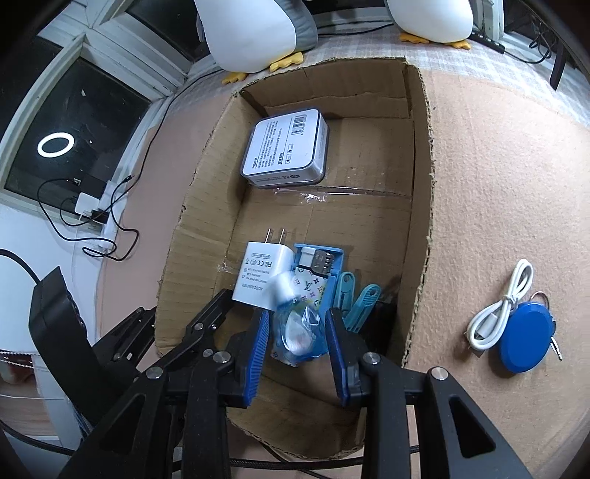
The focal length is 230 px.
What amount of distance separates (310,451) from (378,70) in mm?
256

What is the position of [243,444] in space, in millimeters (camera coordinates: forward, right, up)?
(169, -54, -193)

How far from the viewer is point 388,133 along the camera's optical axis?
6.31 inches

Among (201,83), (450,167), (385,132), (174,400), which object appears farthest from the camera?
(201,83)

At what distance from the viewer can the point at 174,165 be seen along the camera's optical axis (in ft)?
1.009

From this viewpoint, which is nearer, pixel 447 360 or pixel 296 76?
pixel 447 360

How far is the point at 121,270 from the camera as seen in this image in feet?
1.085

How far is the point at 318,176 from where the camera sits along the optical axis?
0.172m

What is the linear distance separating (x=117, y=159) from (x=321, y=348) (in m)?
0.625

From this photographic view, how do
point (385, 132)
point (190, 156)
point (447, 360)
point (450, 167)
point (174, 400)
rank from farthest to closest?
1. point (190, 156)
2. point (385, 132)
3. point (450, 167)
4. point (447, 360)
5. point (174, 400)

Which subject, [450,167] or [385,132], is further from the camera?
[385,132]

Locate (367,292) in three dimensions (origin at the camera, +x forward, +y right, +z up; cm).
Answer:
(12.5, 4.1, -2.1)

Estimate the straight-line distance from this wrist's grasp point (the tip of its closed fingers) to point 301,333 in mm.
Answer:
11

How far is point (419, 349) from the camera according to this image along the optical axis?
130 mm

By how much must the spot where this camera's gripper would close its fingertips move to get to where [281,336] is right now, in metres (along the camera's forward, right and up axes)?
(0.004, -0.010, -0.013)

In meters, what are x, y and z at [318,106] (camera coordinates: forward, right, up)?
(0.181, 0.021, 0.141)

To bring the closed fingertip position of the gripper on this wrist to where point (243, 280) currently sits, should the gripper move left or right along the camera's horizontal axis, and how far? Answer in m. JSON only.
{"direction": "left", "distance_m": 0.039}

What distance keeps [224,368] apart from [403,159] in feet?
0.581

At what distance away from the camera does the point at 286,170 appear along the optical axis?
165 millimetres

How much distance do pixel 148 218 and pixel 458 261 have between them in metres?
0.401

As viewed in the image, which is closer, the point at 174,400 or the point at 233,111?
the point at 174,400

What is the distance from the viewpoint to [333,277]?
0.145 meters

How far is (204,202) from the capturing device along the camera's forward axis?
181mm

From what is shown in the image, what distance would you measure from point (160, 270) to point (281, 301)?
213 mm

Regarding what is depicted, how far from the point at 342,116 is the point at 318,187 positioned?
7.8cm

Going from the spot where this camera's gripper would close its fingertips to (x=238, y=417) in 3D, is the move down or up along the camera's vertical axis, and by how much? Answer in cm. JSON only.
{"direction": "down", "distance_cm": 6.3}

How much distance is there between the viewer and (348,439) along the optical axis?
101 millimetres
